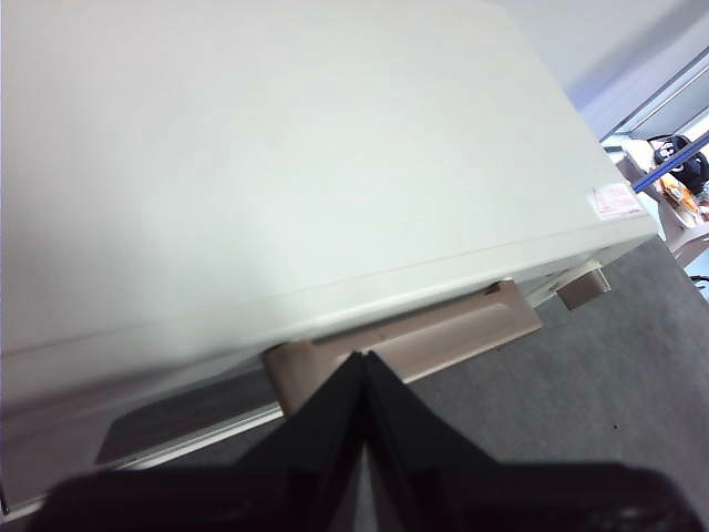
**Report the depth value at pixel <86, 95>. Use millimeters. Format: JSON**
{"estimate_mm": 167}

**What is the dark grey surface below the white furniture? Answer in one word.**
Floor

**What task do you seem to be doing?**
Reaching for a brown handle

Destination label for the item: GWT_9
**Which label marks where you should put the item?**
The item should go to the place labelled GWT_9.

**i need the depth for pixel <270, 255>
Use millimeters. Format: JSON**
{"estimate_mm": 169}

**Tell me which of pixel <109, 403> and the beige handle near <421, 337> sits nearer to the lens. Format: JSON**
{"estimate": "pixel <109, 403>"}

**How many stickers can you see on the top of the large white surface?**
There is one sticker on the white surface.

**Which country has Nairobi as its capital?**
Nairobi is the capital of Kenya.

